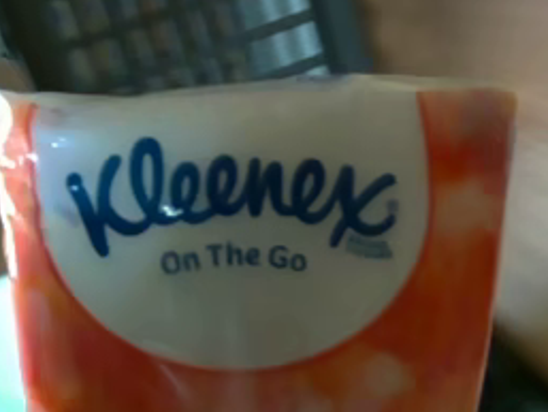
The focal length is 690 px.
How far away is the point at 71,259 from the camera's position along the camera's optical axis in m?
0.064

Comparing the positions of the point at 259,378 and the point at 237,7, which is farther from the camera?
the point at 237,7

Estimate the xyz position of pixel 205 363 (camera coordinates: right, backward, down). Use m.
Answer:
(-0.006, -0.064, 0.015)

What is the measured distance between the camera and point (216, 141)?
63 millimetres

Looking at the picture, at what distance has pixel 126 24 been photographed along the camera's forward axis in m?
0.507

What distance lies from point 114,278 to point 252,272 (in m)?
0.013

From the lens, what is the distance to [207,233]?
2.49 inches

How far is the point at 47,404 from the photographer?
0.217ft

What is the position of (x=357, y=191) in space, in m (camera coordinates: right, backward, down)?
(0.007, -0.063, -0.001)

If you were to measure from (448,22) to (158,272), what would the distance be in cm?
44.4

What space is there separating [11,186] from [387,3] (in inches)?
19.96

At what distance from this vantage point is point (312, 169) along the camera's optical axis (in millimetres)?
63

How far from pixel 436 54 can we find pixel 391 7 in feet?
0.204

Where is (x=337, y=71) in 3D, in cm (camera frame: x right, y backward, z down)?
(5.2, -58.5, -11.1)

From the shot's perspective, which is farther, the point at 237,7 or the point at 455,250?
the point at 237,7

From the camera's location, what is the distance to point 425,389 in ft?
0.218

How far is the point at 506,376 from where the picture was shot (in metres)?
0.530

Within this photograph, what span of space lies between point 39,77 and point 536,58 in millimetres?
326

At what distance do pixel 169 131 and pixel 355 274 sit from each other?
2.1cm

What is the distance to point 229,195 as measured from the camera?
0.207 ft

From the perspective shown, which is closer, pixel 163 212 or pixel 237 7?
pixel 163 212
